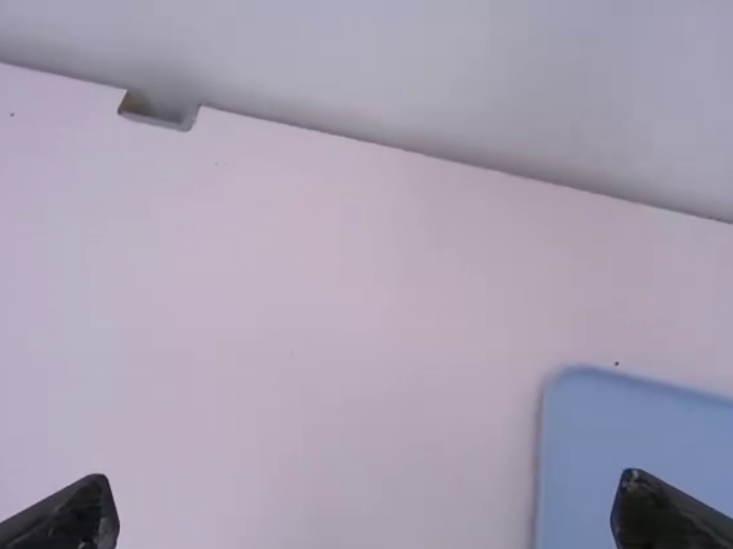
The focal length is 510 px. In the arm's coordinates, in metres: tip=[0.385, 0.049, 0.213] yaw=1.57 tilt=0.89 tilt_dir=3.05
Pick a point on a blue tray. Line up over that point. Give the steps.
Blue tray: pixel (609, 424)
Going straight down, the gripper lands at: (322, 537)
Error right in the image ≈ 0.206 m
Error up in the image ≈ 0.075 m
Image right, in the arm's axes = (cos(yaw), sin(yaw)) = (cos(1.57), sin(1.57)) = (0.001, 1.000)
Image up, in the arm's axes = (-sin(yaw), cos(yaw)) = (-1.000, 0.001)
Move = error right × image right + error up × image up = 0.206 × (0.001, 1.000) + 0.075 × (-1.000, 0.001) = (-0.075, 0.206) m
Goal = tip + move = (0.385, 0.049) + (-0.075, 0.206) = (0.310, 0.255) m
Length of the move = √((-0.075)² + 0.206²) = 0.219 m
Lined up before the move (within 0.02 m)? 0.219 ≥ 0.02, so no
